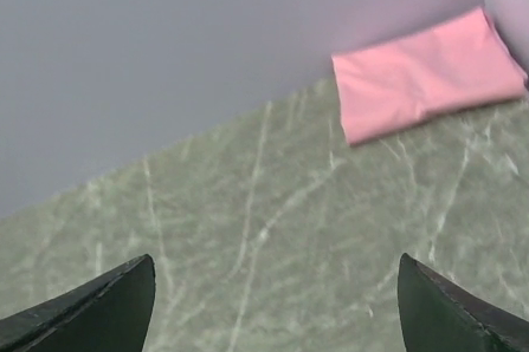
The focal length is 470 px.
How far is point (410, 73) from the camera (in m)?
0.651
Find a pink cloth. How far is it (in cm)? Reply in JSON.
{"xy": [452, 66], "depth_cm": 63.4}
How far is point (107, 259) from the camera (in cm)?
69.6
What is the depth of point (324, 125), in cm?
69.1
